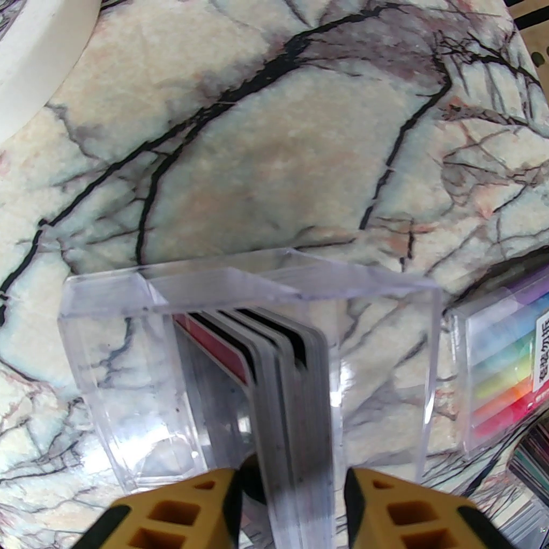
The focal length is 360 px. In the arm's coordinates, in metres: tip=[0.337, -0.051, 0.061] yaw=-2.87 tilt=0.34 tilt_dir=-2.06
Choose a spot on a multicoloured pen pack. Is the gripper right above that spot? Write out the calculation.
Multicoloured pen pack: pixel (525, 340)
Spot straight below the gripper: (305, 455)
Offset right in the picture ≈ 0.134 m
Offset up in the picture ≈ -0.003 m
Picture right, in the arm's axes = (cos(yaw), sin(yaw)) = (cos(-2.87), sin(-2.87)) = (-0.963, -0.268)
Picture up, in the arm's axes = (-sin(yaw), cos(yaw)) = (0.268, -0.963)
Move = offset right * picture right + offset up * picture up = 0.134 * (-0.963, -0.268) + (-0.003) * (0.268, -0.963) = (-0.130, -0.033) m
Target = tip + move = (0.337, -0.051) + (-0.130, -0.033) = (0.207, -0.084) m
Distance to move = sqrt((-0.130)^2 + (-0.033)^2) = 0.134 m
Lined up (within 0.02 m)? 0.134 >= 0.02, so no
